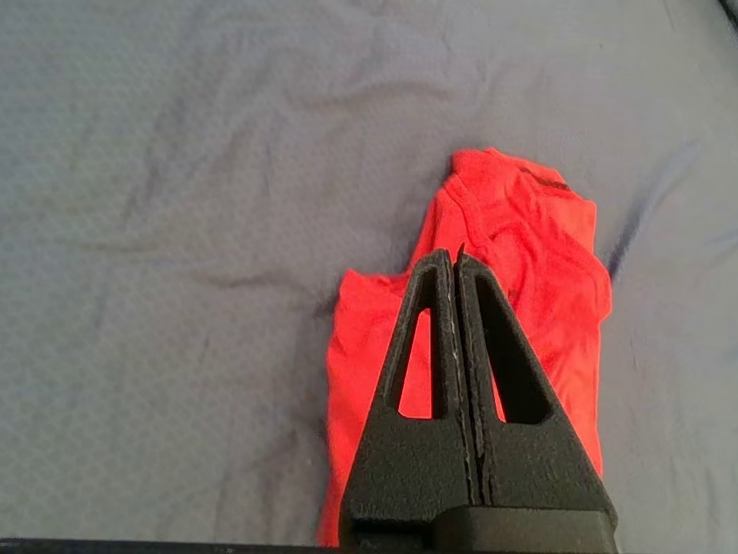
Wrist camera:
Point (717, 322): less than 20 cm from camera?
No
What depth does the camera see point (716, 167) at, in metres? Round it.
It's 0.58 m away.
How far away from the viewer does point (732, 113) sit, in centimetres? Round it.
Point (732, 113) sits about 63 cm away.
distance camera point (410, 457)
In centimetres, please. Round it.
It's roughly 8 cm from the lens.
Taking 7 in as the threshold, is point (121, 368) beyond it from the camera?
Yes
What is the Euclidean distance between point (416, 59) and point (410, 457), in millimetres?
Approximately 423 mm.
